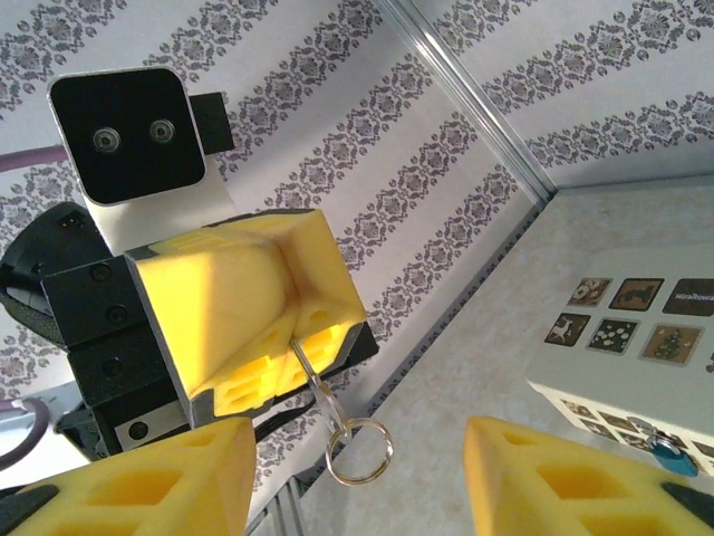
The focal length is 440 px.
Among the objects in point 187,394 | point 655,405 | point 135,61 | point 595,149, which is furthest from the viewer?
point 595,149

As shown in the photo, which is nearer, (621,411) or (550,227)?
(621,411)

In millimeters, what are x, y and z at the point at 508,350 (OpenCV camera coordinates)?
(212, 109, 615)

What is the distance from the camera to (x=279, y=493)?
79.3 cm

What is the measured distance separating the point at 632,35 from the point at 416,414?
0.574 metres

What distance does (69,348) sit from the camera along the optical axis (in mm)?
138

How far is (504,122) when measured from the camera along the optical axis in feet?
2.668

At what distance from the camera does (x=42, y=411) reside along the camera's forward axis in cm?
28.5

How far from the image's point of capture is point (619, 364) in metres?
0.369

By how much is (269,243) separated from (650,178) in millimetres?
757

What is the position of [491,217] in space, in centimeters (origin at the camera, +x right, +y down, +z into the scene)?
(26.5, -11.0, 86.6)

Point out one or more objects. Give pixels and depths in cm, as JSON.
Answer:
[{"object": "small metal key", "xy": [308, 369], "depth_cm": 12.4}]

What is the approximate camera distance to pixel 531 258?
733 mm

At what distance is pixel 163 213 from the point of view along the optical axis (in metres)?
0.163

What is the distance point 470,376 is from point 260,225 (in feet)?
1.883

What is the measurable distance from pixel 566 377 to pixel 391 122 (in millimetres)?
547

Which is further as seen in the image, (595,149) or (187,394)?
(595,149)

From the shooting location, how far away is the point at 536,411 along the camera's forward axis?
50.6cm
